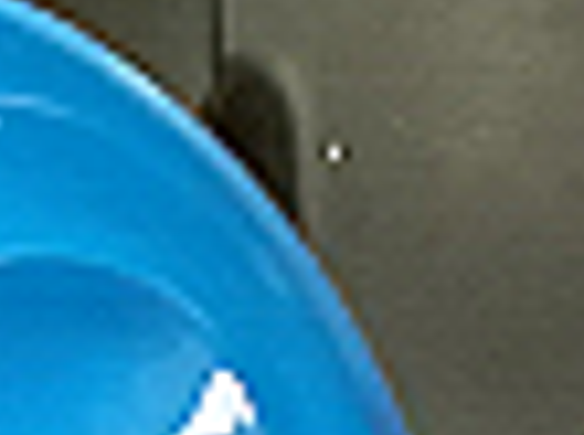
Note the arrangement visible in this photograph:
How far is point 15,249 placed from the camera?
0.578 feet

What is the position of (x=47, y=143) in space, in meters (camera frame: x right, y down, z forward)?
(-0.038, -0.012, 0.147)

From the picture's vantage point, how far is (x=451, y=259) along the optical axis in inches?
16.20

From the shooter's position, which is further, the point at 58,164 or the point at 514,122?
the point at 514,122

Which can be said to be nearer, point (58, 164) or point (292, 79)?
point (58, 164)

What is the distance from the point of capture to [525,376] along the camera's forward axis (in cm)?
39.2

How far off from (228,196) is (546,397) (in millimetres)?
302

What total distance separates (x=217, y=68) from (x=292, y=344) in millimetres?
352

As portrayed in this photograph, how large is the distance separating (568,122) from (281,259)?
32.5cm

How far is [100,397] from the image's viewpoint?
177 millimetres

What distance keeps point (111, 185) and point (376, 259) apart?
0.278 m

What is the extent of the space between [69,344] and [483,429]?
249 mm

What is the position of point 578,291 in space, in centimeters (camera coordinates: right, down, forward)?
(11.4, 3.0, 39.5)

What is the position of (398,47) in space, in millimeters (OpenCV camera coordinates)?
(47, -77, 434)

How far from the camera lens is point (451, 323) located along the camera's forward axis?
1.330 ft

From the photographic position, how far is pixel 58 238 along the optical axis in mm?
172

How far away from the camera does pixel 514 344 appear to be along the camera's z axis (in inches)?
15.62

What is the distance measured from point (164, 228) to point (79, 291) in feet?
0.113

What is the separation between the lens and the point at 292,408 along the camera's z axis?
5.83 inches

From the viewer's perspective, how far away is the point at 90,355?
0.585 feet

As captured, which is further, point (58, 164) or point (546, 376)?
point (546, 376)
